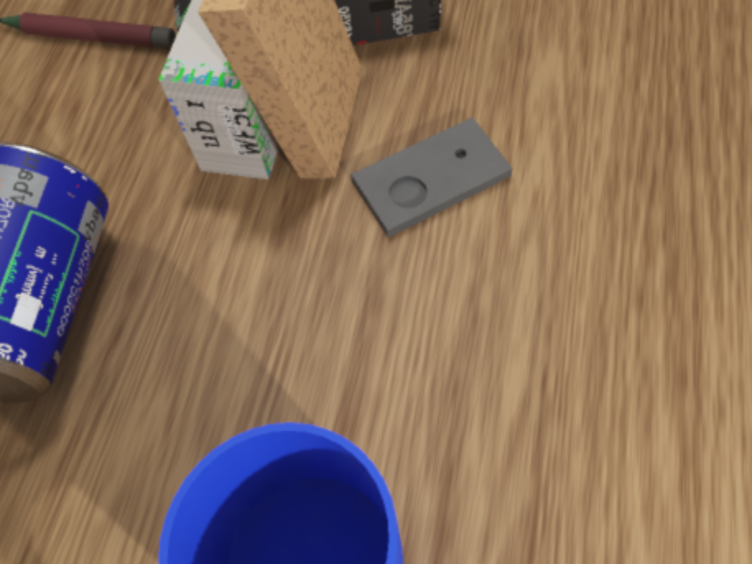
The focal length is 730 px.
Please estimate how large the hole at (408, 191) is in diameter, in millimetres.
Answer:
22
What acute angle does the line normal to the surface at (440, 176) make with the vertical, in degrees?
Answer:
0
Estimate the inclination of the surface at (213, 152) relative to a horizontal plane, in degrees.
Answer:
90
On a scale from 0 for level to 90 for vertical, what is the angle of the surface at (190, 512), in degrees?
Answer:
90
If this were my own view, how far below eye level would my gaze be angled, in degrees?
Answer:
63
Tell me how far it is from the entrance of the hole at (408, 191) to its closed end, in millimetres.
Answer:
5
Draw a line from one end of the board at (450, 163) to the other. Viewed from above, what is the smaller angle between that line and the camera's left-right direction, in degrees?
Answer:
29
